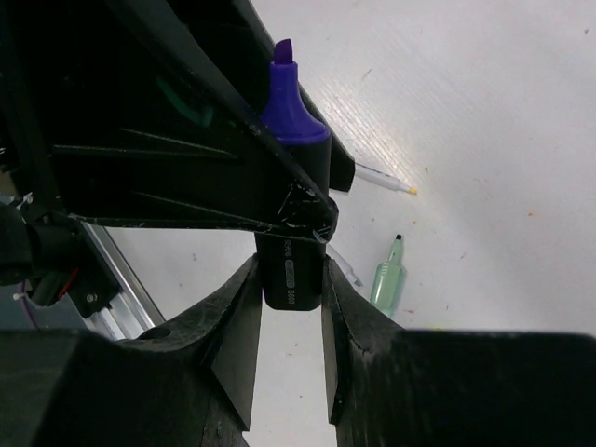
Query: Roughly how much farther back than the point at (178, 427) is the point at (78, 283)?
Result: Approx. 433 millimeters.
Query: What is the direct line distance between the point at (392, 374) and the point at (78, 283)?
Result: Approx. 556 millimeters.
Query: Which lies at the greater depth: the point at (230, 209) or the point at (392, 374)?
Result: The point at (230, 209).
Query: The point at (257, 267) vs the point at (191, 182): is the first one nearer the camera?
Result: No.
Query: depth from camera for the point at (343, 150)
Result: Approx. 129 millimeters.
